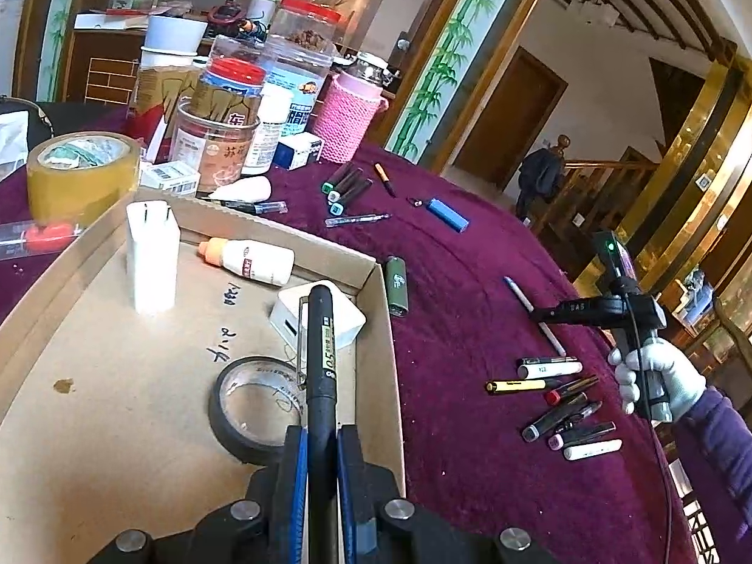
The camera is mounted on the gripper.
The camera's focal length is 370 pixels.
Q: If the camera focused exactly on the black tape roll at (x=257, y=408), would the pink knitted cup be blurred because it lies behind the focus or in front of the focus?
A: behind the focus
Q: First claim: the pink knitted cup is not nearer the camera than the yellow tape roll at (x=83, y=173). Second claim: the yellow tape roll at (x=83, y=173) is not nearer the camera than the pink knitted cup. Which is mistaken, the first claim or the second claim?
A: the second claim
Q: Which way do you tap the pink knitted cup, left or right in this view, to close the gap between it and the yellow tape roll at (x=83, y=173)?
A: left
Q: If a divider is placed between the small white bottle at (x=257, y=261) and the yellow tape roll at (x=83, y=173), on which side of it in the image does the small white bottle at (x=257, y=261) end up, right or left?
A: right
